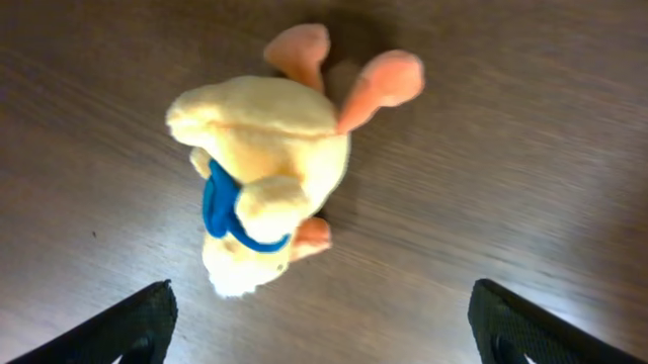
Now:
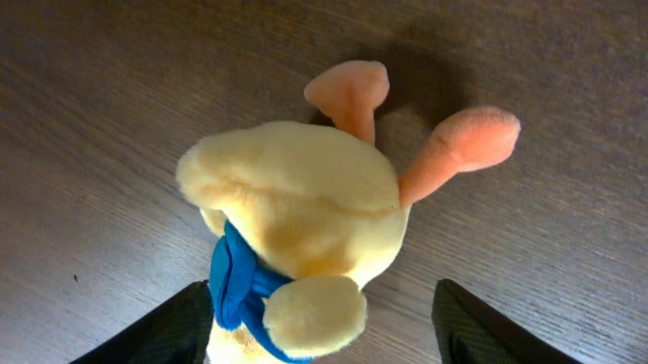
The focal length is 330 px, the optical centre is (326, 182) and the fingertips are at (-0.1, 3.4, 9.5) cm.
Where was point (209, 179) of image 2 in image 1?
[190, 121]
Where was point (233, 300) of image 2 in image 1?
[218, 213]
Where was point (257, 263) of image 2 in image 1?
[233, 183]
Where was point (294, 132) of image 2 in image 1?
[252, 82]
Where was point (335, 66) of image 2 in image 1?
[286, 30]
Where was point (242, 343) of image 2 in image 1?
[231, 251]
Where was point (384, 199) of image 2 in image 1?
[321, 127]
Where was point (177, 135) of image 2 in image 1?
[166, 102]
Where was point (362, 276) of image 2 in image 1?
[314, 190]
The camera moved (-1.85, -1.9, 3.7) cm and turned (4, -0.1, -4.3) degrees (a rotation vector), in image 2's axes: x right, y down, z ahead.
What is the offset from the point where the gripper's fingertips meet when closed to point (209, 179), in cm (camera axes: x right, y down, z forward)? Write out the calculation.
In image 1: (190, 121)
Lens distortion: small
With the camera's turn undone = (190, 121) rotated by (-4, 0.1, 4.3) degrees = (196, 135)
Disparity in y = 135 - 179 = -44 px
Pixels from centre = 135 - 182 = -47 px
Depth = (focal length * move down - pixels from centre * move ahead) / disparity = (330 * (-1.9) - (-47) * 3.7) / (-44) = (-627 - (-173.9)) / (-44) = -453.1 / (-44) = 10.3 cm
Right of the camera = (x - centre x) * depth / focal length = (209 - 326) * 10.3 / 330 = -3.7 cm
Down from the camera = (y - centre y) * depth / focal length = (179 - 182) * 10.3 / 330 = -0.1 cm
From the fingertips = (right, down, depth) - fingertips = (-3.7, -0.1, 10.3) - (-0.1, 3.4, 9.5) = (-3.6, -3.5, 0.8) cm
If I closed now, would that point be between the fingertips? no
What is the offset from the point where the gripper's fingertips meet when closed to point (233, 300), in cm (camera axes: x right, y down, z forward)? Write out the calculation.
In image 1: (218, 213)
Lens distortion: small
With the camera's turn undone = (218, 213) rotated by (-4, 0.1, 4.3) degrees = (215, 228)
Disparity in y = 228 - 300 = -72 px
Pixels from centre = 228 - 182 = 46 px
Depth = (focal length * move down - pixels from centre * move ahead) / disparity = (330 * (-1.9) - 46 * 3.7) / (-72) = (-627 - 170.2) / (-72) = -797.2 / (-72) = 11.1 cm
Right of the camera = (x - centre x) * depth / focal length = (233 - 326) * 11.1 / 330 = -3.1 cm
Down from the camera = (y - centre y) * depth / focal length = (300 - 182) * 11.1 / 330 = 4.0 cm
From the fingertips = (right, down, depth) - fingertips = (-3.1, 4.0, 11.1) - (-0.1, 3.4, 9.5) = (-3.0, 0.6, 1.6) cm
If I closed now, would that point be between the fingertips? maybe
